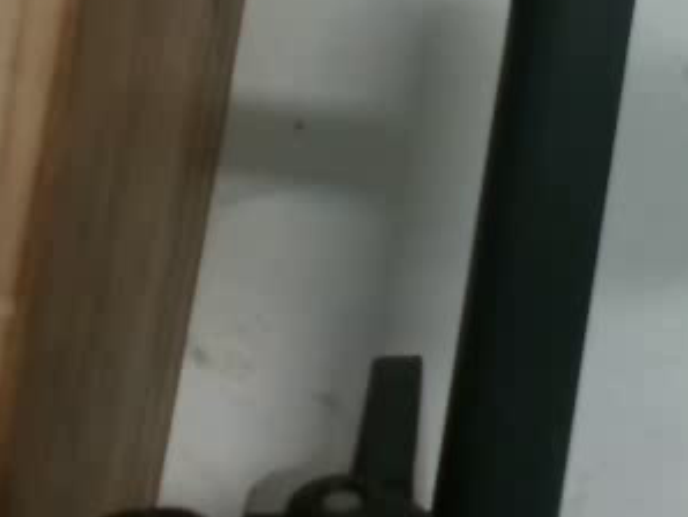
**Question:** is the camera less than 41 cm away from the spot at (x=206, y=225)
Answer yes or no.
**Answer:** Yes

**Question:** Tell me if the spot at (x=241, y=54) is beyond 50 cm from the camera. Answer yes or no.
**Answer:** No

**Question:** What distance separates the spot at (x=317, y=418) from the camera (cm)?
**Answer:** It's about 25.0 cm away.

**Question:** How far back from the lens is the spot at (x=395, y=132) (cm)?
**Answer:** That's 25.1 cm.

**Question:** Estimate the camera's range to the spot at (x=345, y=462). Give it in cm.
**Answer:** Roughly 24.9 cm from the viewpoint.

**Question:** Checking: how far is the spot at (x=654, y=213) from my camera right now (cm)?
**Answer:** It's roughly 24.8 cm from the lens.

